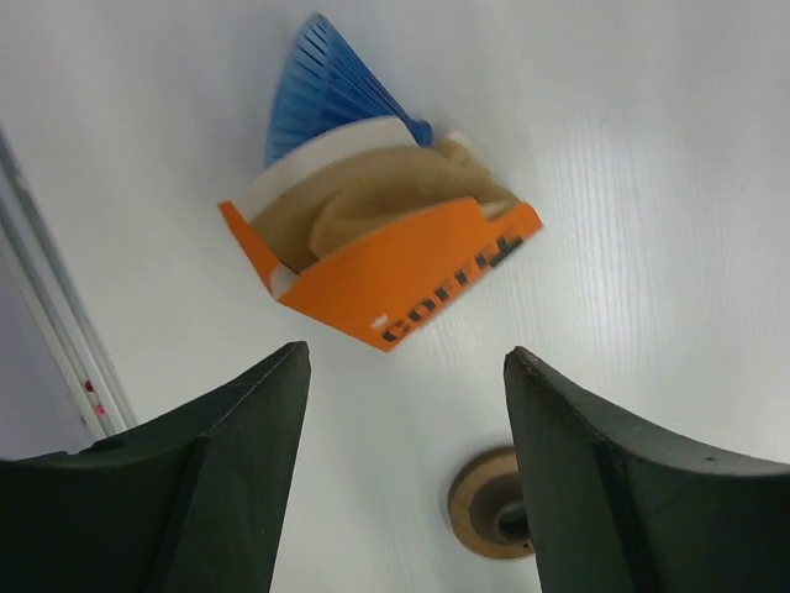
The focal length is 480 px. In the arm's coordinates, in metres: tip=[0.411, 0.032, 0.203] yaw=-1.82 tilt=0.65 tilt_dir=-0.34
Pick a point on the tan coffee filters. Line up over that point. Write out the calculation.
Tan coffee filters: pixel (370, 205)
Where the gripper would land: (394, 292)
Error right in the picture ≈ -0.011 m
Error up in the picture ≈ 0.043 m
Picture right, in the arm's axes = (cos(yaw), sin(yaw)) = (cos(-1.82), sin(-1.82)) = (-0.247, -0.969)
Picture up, in the arm's axes = (-sin(yaw), cos(yaw)) = (0.969, -0.247)
Move = error right * picture right + error up * picture up = -0.011 * (-0.247, -0.969) + 0.043 * (0.969, -0.247) = (0.044, 0.000) m
Target = tip + move = (0.411, 0.032) + (0.044, 0.000) = (0.455, 0.032) m
Length of the move = sqrt(0.044^2 + 0.000^2) = 0.044 m
Lined up already (within 0.02 m)? 0.044 >= 0.02, so no
